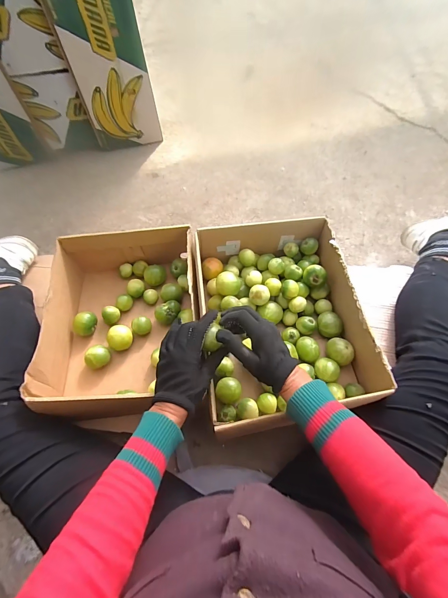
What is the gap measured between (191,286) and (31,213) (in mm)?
703

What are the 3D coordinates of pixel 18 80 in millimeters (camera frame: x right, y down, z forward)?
(-567, -603, 808)

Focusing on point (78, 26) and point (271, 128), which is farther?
point (271, 128)

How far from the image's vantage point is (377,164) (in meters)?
1.003

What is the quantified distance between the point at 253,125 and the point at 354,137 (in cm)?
38.2

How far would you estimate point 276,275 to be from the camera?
609mm

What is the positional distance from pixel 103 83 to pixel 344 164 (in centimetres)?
79.6

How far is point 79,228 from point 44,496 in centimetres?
69.1

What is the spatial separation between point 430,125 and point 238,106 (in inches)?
29.22

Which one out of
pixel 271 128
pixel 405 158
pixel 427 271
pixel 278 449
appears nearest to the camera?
pixel 278 449

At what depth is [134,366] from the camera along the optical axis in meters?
0.562

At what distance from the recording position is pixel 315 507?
0.375m

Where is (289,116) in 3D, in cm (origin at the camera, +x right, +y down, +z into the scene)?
(26.1, -72.7, 116.6)

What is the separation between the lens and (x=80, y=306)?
2.081 feet

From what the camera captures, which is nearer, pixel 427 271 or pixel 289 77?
pixel 427 271

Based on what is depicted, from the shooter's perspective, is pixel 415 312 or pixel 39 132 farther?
pixel 39 132

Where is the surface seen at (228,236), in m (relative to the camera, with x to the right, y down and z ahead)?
(0.010, -0.128, 0.603)

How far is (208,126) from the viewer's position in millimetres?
1150

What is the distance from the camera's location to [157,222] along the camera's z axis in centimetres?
87.5

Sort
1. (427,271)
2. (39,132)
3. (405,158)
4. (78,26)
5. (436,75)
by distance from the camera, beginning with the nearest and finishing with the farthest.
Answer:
(427,271), (78,26), (39,132), (405,158), (436,75)

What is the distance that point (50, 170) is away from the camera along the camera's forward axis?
3.254ft

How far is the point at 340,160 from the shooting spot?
1.005 m

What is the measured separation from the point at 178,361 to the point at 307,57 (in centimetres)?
170.4
